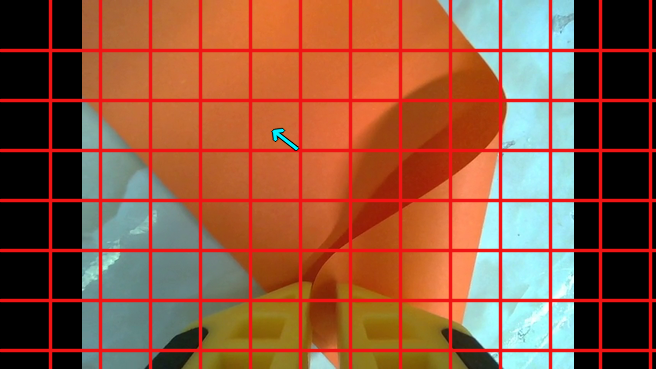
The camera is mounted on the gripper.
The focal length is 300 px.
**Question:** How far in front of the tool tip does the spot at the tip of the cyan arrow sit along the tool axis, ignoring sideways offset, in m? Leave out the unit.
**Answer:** 0.013

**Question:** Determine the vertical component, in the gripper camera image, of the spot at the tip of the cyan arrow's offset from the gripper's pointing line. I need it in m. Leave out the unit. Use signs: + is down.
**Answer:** -0.049

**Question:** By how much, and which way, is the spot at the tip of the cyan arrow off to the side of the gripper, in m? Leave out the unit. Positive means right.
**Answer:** -0.014

